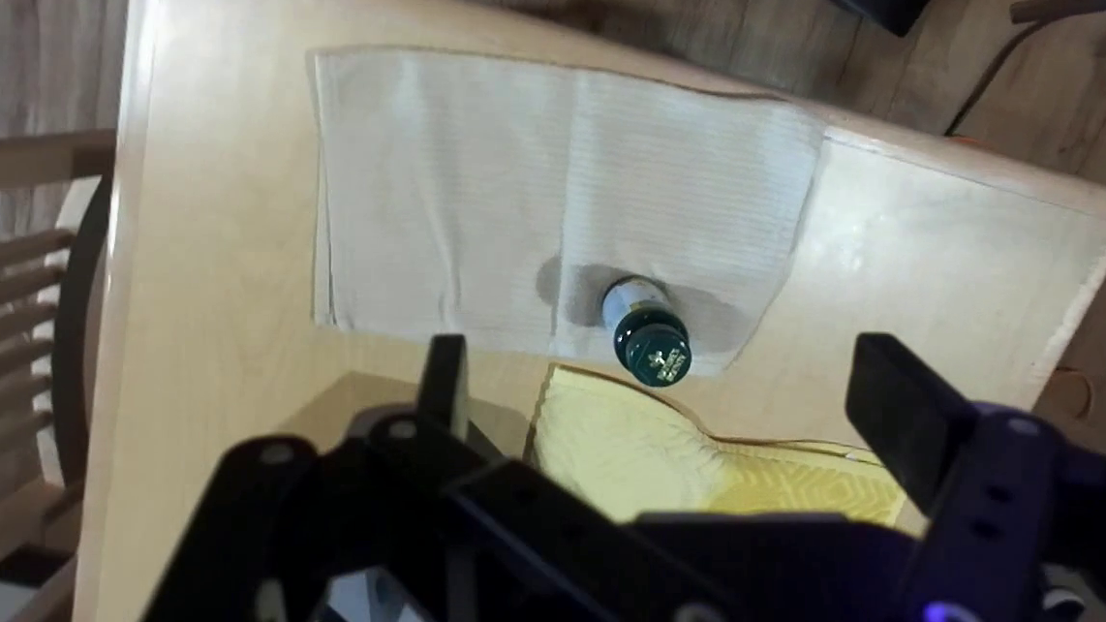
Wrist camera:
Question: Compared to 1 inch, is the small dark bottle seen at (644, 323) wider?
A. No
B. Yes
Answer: B

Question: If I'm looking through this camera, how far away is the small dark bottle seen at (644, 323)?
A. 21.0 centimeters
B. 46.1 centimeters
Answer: B

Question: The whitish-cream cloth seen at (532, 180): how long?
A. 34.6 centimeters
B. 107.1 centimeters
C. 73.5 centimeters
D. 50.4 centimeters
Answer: A

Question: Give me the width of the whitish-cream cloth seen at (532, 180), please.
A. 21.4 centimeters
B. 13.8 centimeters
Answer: A

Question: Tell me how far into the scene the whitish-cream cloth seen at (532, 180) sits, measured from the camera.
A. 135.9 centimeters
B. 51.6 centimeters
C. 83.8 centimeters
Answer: B

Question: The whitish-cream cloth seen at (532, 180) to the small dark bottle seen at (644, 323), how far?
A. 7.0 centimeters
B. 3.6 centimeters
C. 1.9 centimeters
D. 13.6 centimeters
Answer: D

